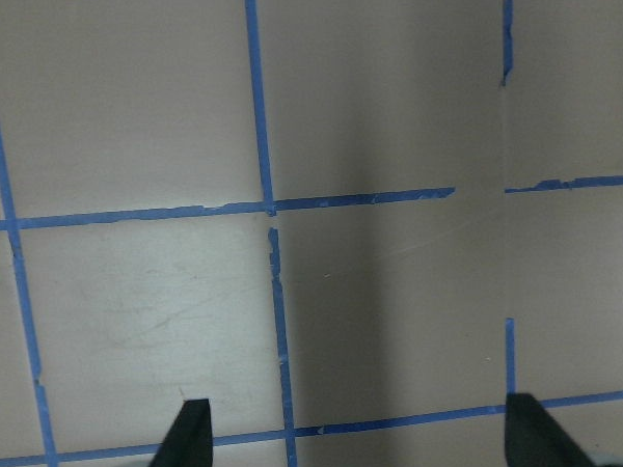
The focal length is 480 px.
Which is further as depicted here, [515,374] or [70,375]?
[515,374]

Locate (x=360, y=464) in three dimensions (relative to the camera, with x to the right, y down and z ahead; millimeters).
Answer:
(53, 250, 519)

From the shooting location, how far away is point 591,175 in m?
0.49

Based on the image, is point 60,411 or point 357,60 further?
point 60,411

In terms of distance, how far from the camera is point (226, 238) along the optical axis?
1.551 ft

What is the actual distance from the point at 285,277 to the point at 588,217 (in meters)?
0.32

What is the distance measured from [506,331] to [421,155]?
21.0 centimetres

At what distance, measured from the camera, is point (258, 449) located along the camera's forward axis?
1.663ft

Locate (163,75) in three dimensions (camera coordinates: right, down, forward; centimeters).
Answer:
(-13.7, -14.7, 44.7)

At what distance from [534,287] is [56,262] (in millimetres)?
482

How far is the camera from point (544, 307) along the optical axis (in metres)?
0.51

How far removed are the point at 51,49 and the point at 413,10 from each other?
0.34m

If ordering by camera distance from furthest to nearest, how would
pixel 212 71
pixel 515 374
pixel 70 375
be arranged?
pixel 515 374 → pixel 70 375 → pixel 212 71

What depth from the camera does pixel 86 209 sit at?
0.46 meters

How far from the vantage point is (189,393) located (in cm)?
49.3

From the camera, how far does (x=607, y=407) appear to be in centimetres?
53.1

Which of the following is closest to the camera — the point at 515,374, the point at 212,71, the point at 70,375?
the point at 212,71

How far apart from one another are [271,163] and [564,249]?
317 millimetres

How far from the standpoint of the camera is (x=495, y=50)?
0.46m

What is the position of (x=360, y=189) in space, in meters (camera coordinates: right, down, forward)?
(0.049, -0.044, 0.475)

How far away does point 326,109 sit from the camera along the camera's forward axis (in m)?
0.46

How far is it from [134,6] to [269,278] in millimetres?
281

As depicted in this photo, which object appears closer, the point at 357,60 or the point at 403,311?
the point at 357,60
